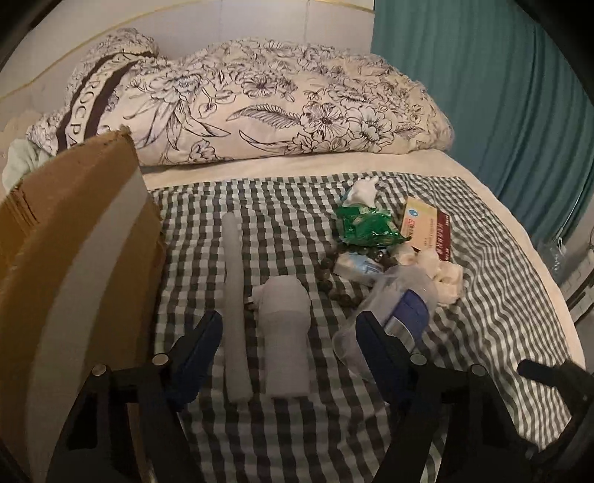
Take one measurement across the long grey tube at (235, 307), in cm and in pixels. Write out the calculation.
True size ≈ 2.3 cm
Endpoints: (219, 309), (244, 307)
Size in pixels = √((244 - 219)² + (309 - 307)²) = 25 px
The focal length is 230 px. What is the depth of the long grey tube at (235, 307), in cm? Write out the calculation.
Distance = focal length × true size / size in pixels = 230 × 2.3 / 25 = 21.2 cm
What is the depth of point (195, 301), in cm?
20.5
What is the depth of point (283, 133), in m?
0.375
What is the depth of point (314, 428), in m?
0.134
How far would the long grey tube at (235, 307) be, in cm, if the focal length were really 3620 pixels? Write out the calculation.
Distance = focal length × true size / size in pixels = 3620 × 2.3 / 25 = 333.0 cm
